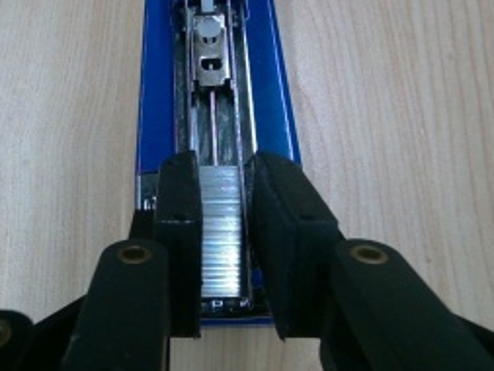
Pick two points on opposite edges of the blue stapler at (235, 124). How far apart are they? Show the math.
True size: about 5.4 cm
Edge pixels: (140, 120), (294, 128)
Apparent size = sqrt((294 - 140)^2 + (128 - 120)^2) = 154 px
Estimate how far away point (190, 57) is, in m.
0.134
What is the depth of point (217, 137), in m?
0.128
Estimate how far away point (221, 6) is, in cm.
13.7
